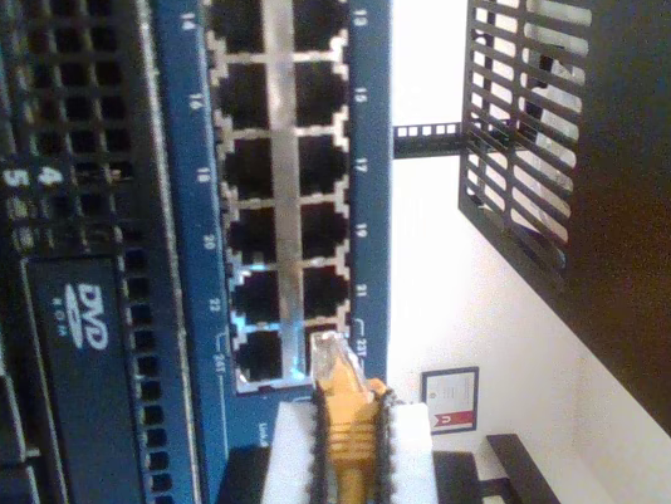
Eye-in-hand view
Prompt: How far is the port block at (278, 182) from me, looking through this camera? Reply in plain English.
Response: 0.152m from the camera.

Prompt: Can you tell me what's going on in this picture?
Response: A gripper holds a yellow cable with a clear plug up to a blue panel of network ports, beside black computer equipment in a room with pale walls.

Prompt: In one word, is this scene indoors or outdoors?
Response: Indoors

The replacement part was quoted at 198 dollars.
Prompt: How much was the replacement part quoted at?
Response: The replacement part was quoted at 198 dollars.

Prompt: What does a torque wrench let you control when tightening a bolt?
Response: How much torque is applied

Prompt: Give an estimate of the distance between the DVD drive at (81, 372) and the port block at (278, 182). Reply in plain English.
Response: Looks like 0.052m.

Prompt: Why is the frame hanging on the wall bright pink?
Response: It isn't pink; the frame is black.

